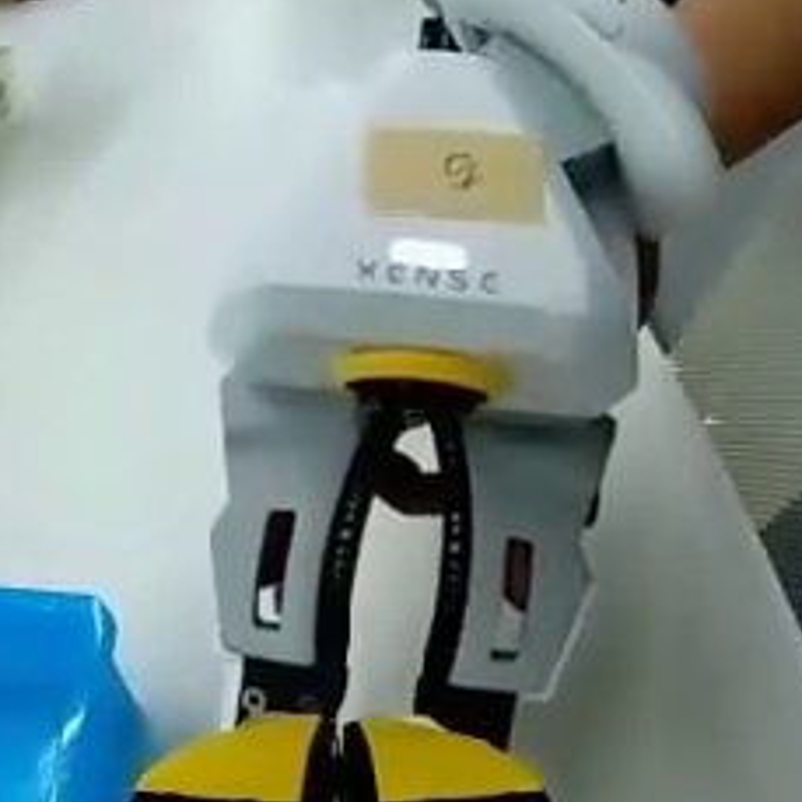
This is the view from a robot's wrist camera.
<question>How much length does the pale yellow sticker at 432,173 have? [centimeters] Just the number.</question>
<answer>2.5</answer>
<question>depth from camera for the pale yellow sticker at 432,173
[centimeters] Just the number.</question>
<answer>9.9</answer>
